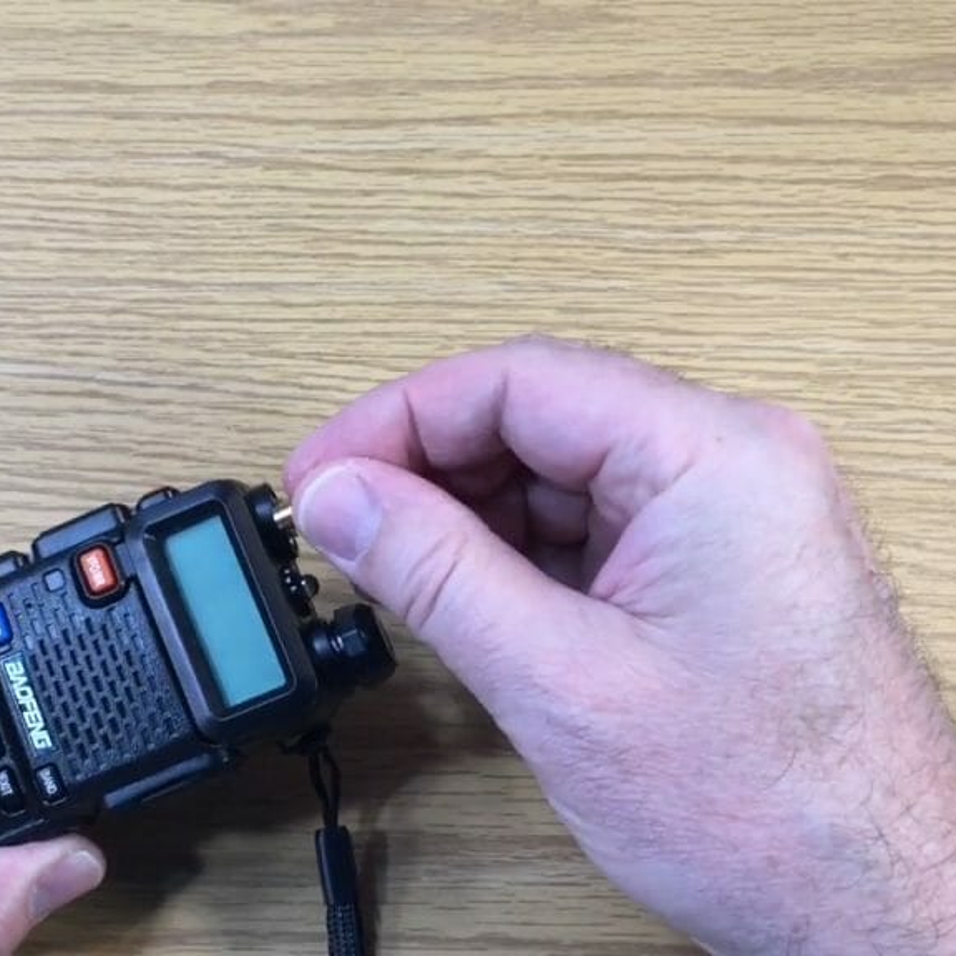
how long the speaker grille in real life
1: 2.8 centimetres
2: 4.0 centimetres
2
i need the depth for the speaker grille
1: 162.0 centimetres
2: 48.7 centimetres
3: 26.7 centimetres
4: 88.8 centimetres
2
